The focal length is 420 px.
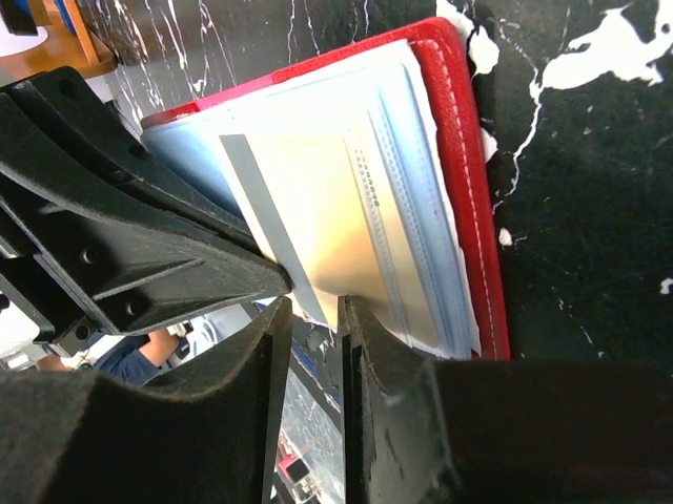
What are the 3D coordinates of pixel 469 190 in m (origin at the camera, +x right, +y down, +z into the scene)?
(0.031, -0.015, 0.097)

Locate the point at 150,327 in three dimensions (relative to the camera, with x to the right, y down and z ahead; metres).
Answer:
(-0.080, 0.031, 0.177)

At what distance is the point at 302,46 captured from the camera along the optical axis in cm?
13.7

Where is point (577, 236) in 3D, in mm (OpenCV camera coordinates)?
(51, -4, 86)

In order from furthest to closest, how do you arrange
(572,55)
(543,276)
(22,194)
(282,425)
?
(282,425) → (22,194) → (543,276) → (572,55)

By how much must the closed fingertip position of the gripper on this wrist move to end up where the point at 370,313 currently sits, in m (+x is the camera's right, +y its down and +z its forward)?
(0.018, 0.000, -0.026)

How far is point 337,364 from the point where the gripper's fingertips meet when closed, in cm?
13.5

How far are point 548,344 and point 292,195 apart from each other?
0.282 ft

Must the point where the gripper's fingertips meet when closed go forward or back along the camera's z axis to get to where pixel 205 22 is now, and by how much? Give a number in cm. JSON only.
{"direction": "forward", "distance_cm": 4.5}

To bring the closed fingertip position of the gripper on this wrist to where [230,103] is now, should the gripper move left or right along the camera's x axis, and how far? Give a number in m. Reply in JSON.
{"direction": "left", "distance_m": 0.025}

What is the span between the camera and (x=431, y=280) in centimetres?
11.7

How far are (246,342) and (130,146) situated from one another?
113 millimetres

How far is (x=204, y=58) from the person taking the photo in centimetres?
21.5

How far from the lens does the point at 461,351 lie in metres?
0.13

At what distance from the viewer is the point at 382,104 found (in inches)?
3.77

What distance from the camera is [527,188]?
0.09 metres

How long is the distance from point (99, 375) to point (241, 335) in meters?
0.07

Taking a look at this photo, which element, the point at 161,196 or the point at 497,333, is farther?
the point at 161,196

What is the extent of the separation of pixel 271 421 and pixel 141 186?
4.15 inches

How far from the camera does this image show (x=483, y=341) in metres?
0.12

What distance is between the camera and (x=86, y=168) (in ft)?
0.53

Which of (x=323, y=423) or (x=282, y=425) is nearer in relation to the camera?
(x=323, y=423)

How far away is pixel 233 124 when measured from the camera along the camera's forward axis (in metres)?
0.13

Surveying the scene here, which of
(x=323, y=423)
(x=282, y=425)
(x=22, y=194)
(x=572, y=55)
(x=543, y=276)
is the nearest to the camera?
(x=572, y=55)

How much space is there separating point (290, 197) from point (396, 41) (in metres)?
0.06

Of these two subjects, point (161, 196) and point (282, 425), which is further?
point (282, 425)

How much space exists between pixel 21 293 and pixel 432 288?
0.501 ft
